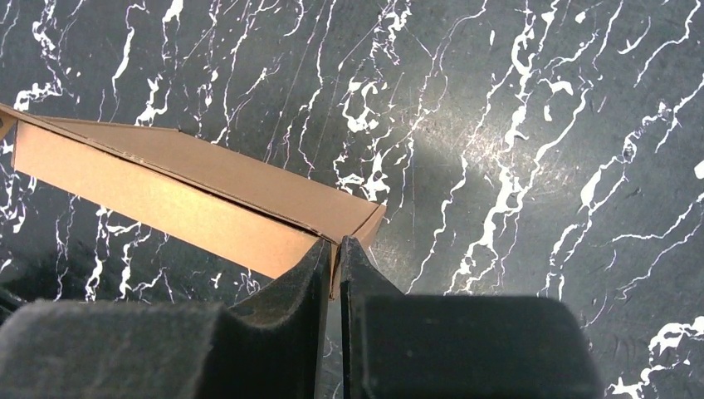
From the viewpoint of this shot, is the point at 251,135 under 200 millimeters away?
no
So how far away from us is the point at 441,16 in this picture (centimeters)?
26.8
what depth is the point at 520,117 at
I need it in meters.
0.267
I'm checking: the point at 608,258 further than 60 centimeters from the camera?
no
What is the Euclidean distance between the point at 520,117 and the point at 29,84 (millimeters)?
455
